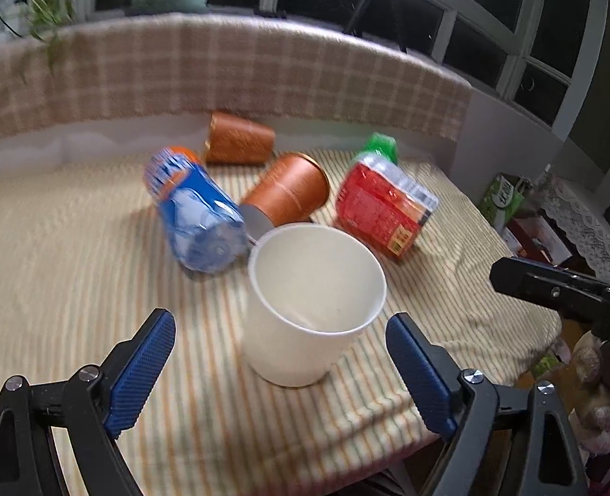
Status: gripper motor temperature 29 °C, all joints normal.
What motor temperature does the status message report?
29 °C
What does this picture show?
It shows a gripper reaching towards a white cup on a striped cloth, with several colourful containers behind it.
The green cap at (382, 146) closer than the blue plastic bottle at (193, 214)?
no
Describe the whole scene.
A white cup stands on a striped cloth between two gripper fingers with blue pads. Behind it lie a blue bottle with an orange cap, two copper-coloured cylindrical objects and a red container with a green top. A plaid cloth and dark windows are in the background.
